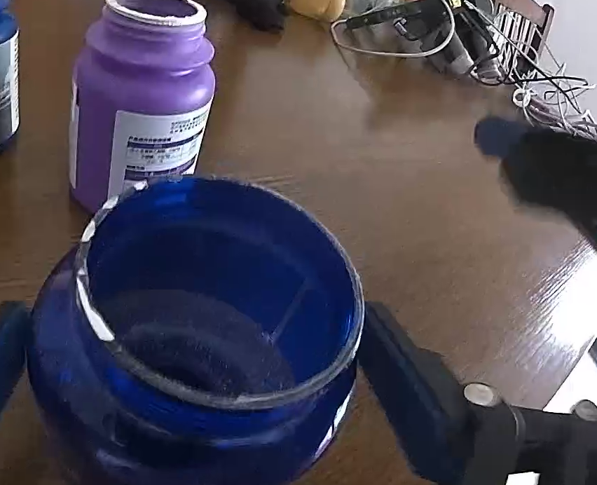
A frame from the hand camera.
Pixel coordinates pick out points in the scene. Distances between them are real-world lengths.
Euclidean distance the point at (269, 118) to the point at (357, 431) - 0.234 metres
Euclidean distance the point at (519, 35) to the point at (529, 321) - 1.271 metres
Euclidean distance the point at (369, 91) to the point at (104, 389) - 0.423 metres
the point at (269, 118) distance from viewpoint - 0.318 metres
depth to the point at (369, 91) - 0.437 metres
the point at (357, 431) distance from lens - 0.164 metres
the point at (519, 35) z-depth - 1.154 metres
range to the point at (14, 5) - 0.341 metres
